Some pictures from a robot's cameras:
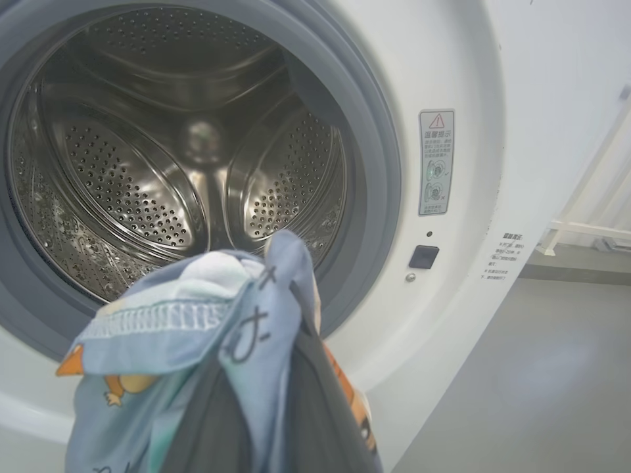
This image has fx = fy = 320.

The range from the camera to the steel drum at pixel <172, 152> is 20.1 inches.
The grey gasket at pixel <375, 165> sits 9.2 inches from the camera.
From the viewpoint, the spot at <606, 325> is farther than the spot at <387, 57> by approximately 40.4 inches.
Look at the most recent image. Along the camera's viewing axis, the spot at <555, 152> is 10.0 inches out.
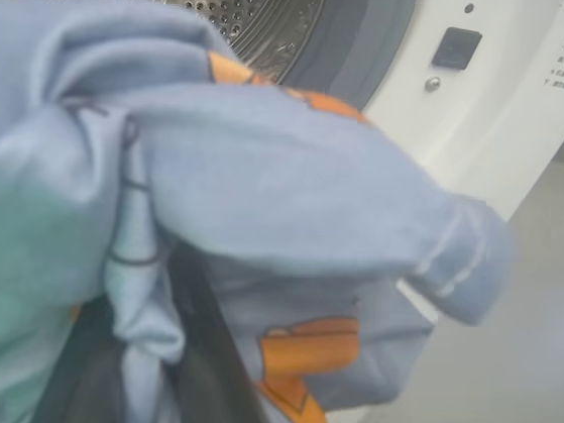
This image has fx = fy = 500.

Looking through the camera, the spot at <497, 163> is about 13.5 inches away.
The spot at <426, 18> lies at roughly 11.0 inches from the camera.
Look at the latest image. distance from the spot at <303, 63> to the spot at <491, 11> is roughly 4.1 inches
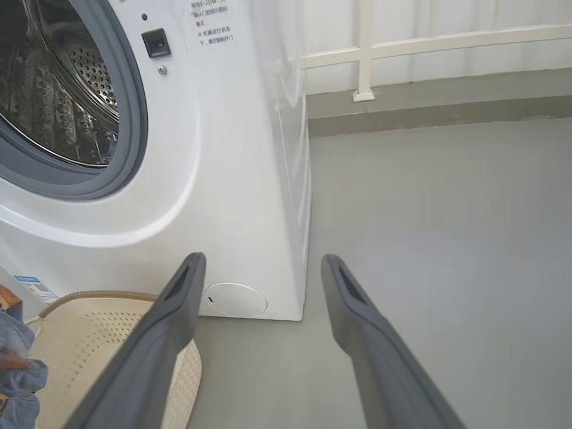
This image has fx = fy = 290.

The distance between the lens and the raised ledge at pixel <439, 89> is 40.9 inches.
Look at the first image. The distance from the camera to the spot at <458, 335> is 13.1 inches.
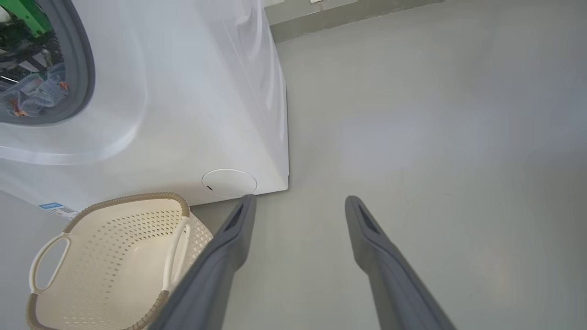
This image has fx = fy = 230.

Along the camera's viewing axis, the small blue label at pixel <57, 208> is 19.5 inches out.
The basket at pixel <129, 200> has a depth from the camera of 16.7 inches.
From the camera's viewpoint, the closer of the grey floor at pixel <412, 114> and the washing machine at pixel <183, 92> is the washing machine.
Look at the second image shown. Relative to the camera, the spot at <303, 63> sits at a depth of 12.5 inches.
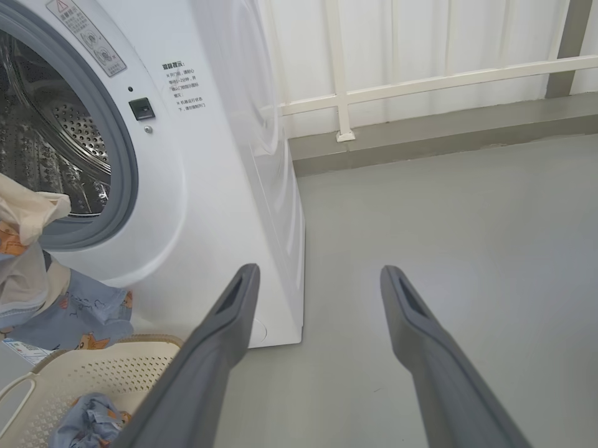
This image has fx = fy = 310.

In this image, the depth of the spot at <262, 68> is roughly 20.8 inches.
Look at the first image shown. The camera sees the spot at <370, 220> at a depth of 10.1 inches.
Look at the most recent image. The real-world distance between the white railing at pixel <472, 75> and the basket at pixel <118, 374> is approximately 51.7 inches.
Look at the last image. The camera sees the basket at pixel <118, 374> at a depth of 21.8 inches.
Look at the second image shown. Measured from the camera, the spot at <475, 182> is 13.7 inches away.
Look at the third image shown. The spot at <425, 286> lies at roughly 22.2 inches from the camera.
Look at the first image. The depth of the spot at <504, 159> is 9.6 inches.
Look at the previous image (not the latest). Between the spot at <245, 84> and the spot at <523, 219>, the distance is 19.7 inches.
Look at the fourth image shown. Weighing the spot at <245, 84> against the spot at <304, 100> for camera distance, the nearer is the spot at <245, 84>.
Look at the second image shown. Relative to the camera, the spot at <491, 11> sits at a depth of 11.3 inches.
